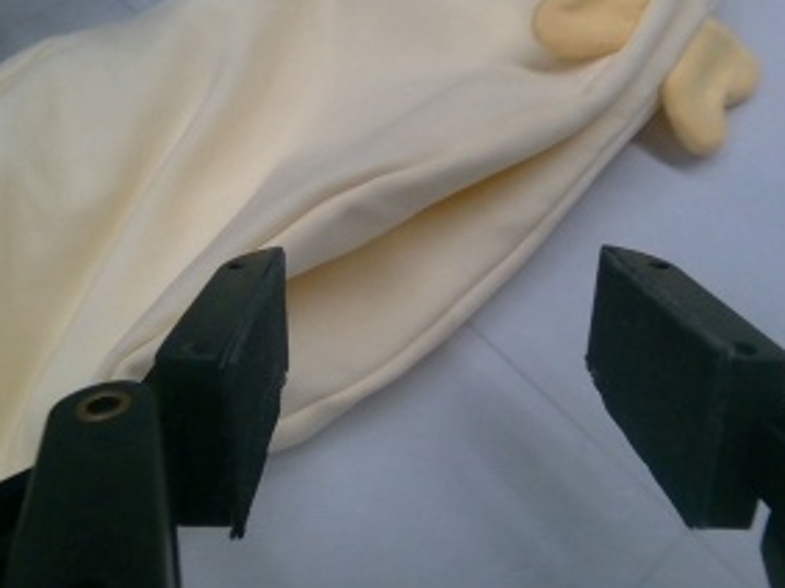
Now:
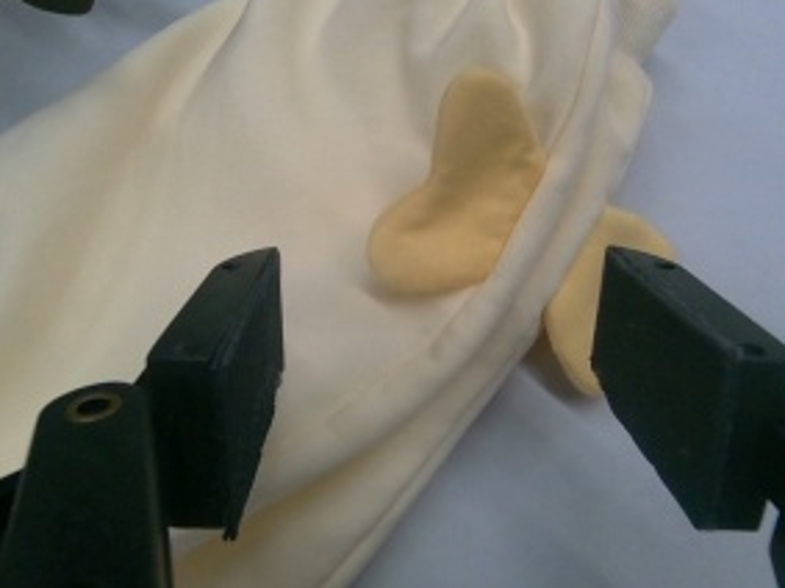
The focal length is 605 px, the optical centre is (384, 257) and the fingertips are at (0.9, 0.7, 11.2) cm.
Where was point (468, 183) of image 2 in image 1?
out of view
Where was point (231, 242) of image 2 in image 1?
[401, 52]
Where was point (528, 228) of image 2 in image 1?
[651, 17]
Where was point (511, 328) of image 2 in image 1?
[627, 104]
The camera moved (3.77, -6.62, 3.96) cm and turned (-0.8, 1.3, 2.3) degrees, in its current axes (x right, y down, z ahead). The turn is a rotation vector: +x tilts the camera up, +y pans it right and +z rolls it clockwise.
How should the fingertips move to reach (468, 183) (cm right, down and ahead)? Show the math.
Same point in image 1: out of view, so can't triangulate
Depth by eye ≈ 12.6 cm
Right of the camera = (x - centre x) · depth / focal length = (468 - 384) · 12.6 / 605 = 1.7 cm
Down from the camera = (y - centre y) · depth / focal length = (183 - 257) · 12.6 / 605 = -1.5 cm
From the fingertips = (right, down, depth) - fingertips = (1.7, -1.5, 12.6) - (0.9, 0.7, 11.2) = (0.8, -2.2, 1.4) cm
Is that point where the fingertips would close? no
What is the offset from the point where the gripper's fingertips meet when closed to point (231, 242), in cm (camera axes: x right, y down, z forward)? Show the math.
Same point in image 1: (401, 52)
Lens distortion: small
Corrected for the turn = (401, 52) rotated by (0.8, -1.3, -2.3) degrees = (379, 42)
Disparity in y = 42 - 242 = -200 px
Pixels from centre = 42 - 257 = -215 px
Depth = (focal length · move down - pixels from centre · move ahead) / disparity = (605 · (-6.62) - (-215) · 3.96) / (-200) = (-4005.1 - (-851.4)) / (-200) = -3153.7 / (-200) = 15.8 cm
Right of the camera = (x - centre x) · depth / focal length = (231 - 384) · 15.8 / 605 = -4.0 cm
Down from the camera = (y - centre y) · depth / focal length = (242 - 257) · 15.8 / 605 = -0.4 cm
From the fingertips = (right, down, depth) - fingertips = (-4.0, -0.4, 15.8) - (0.9, 0.7, 11.2) = (-4.9, -1.1, 4.6) cm
Is that point where the fingertips would close? no
